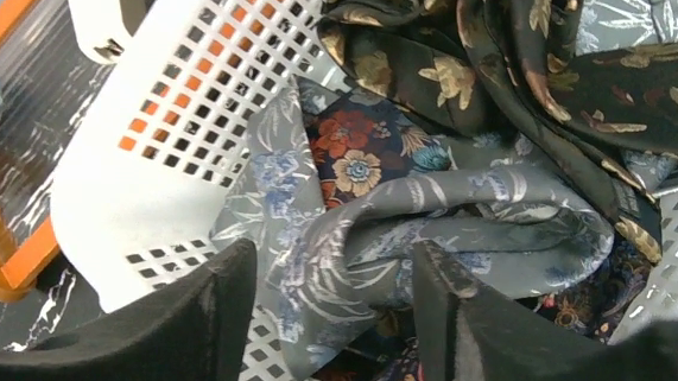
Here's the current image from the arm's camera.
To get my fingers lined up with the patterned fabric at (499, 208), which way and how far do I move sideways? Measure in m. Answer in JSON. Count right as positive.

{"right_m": 0.060}

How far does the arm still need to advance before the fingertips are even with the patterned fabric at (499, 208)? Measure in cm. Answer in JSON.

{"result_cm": 3.3}

